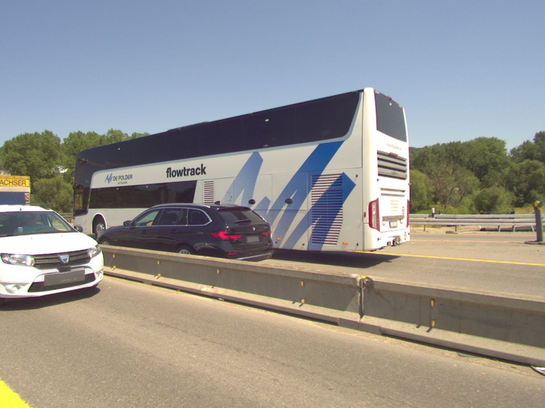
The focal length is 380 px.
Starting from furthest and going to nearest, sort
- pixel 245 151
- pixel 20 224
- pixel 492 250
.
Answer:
pixel 492 250 → pixel 245 151 → pixel 20 224

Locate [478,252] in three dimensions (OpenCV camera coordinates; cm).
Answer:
(581, 134, 1142)

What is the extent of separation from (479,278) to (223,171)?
6.60 m

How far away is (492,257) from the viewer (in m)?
10.4

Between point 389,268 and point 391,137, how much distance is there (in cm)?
276

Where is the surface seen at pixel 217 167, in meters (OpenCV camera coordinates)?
(-1.60, -1.05, 10.94)

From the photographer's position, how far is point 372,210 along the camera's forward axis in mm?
8342

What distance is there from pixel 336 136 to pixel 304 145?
2.76ft

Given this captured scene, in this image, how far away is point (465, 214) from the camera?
20541 millimetres

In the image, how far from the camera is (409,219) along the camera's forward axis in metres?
9.62

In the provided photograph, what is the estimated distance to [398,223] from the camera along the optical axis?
8851mm

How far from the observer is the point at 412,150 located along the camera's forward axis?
31.7ft

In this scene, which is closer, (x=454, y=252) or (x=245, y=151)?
(x=245, y=151)

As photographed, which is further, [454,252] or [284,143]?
[454,252]

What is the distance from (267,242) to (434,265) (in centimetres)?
412

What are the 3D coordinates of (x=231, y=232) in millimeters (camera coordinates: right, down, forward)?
(-765, 509, 6930)

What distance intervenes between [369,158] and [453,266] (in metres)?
3.01

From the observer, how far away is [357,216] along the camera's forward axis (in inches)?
336

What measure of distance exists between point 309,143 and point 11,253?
21.4ft

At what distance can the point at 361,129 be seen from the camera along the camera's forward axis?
330 inches

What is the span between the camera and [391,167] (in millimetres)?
8490

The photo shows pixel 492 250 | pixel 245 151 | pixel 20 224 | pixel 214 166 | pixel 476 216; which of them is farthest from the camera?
pixel 476 216
